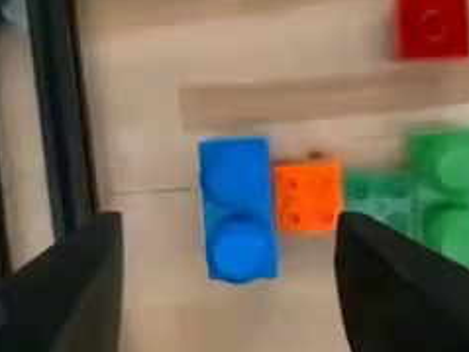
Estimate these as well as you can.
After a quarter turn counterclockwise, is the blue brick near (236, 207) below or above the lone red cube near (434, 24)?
Below
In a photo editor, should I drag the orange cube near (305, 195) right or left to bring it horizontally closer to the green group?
Right
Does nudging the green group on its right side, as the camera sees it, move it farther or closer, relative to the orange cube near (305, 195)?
Closer
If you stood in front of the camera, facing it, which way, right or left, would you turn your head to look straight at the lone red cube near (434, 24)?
Left
